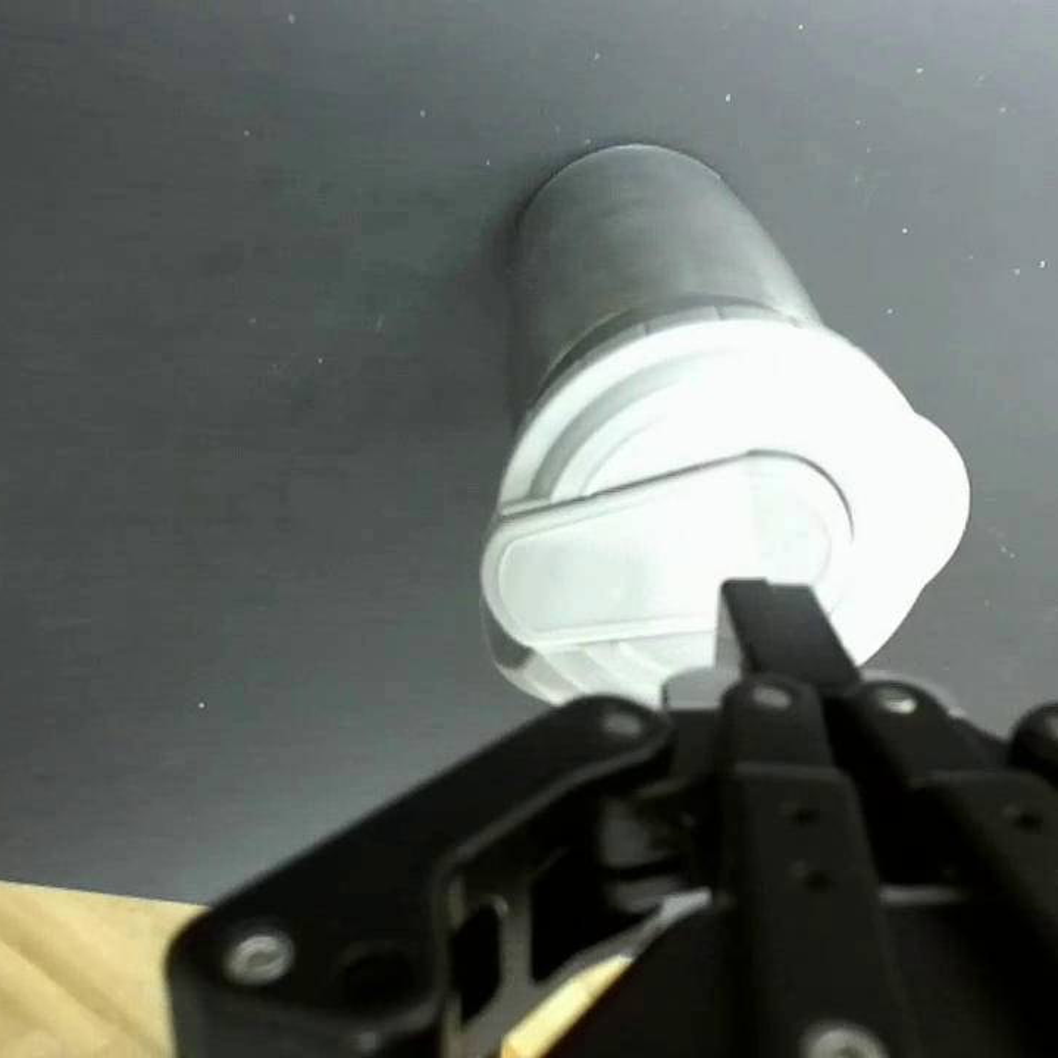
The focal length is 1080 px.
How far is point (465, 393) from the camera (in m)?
0.447
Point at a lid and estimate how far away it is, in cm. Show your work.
Location: (726, 453)
Edge pixels: (487, 542), (955, 449)
Span in the image = √((955 − 487)² + (542 − 449)²) = 477 px
Physical span ≈ 8.6 cm
Distance = focal length × physical span / span in the image = 1080 × 8.6 / 477 = 19.5 cm
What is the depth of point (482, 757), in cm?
11.3
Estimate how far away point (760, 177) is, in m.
0.412
